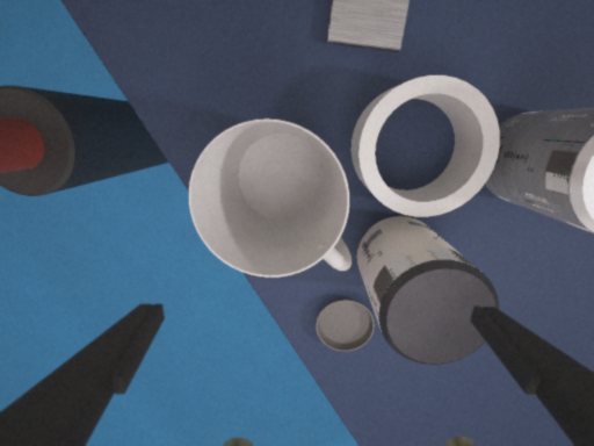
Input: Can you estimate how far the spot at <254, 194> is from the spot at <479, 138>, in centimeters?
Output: 18.2
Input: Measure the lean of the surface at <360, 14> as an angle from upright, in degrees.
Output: 90
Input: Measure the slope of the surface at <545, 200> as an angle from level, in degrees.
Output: 90
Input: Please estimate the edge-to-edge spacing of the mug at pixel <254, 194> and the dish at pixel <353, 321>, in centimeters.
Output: 6.6
